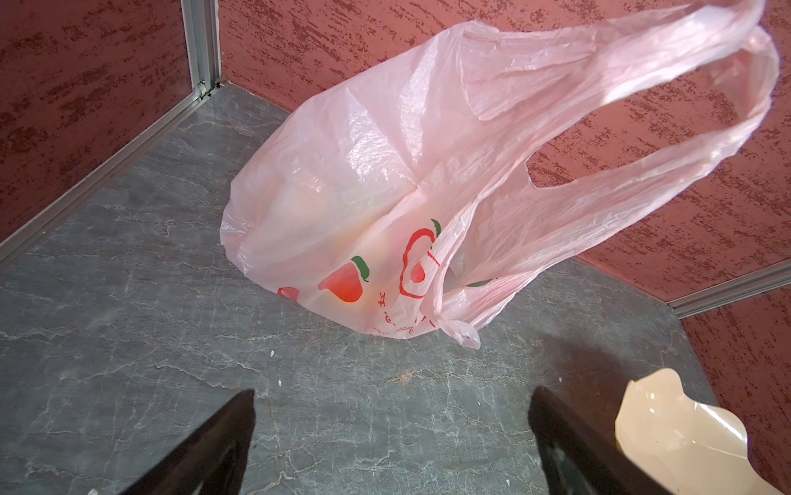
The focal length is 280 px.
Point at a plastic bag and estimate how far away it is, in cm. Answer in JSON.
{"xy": [388, 217], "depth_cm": 23.2}
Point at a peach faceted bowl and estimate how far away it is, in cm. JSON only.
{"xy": [685, 439], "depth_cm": 37.7}
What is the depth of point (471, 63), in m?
0.18
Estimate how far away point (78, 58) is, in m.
0.29
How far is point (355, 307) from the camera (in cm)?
30.4
